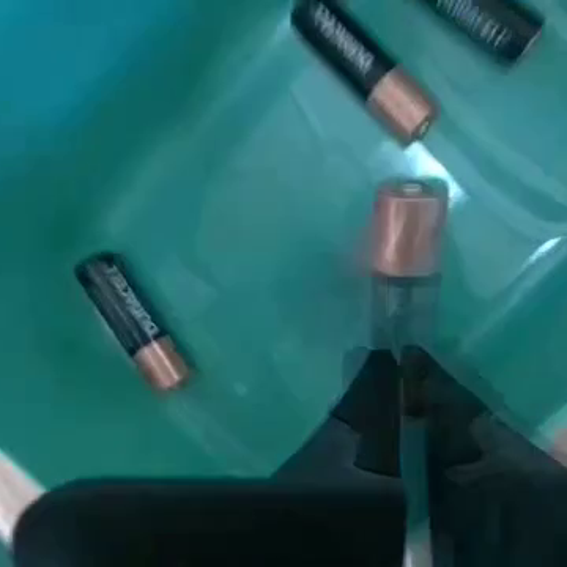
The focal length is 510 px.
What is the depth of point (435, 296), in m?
0.155
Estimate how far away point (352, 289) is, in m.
0.160
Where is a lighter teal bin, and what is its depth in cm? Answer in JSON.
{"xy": [60, 128], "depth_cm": 13.2}
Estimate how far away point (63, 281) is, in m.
0.165
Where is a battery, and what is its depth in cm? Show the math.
Location: (126, 309)
Edge pixels: (92, 257), (174, 386)
Apparent size = sqrt((174 - 92)**2 + (386 - 257)**2) = 153 px
Real size ~ 4.9 cm
Distance = focal length * real size / apparent size = 510 * 4.9 / 153 = 16.3 cm
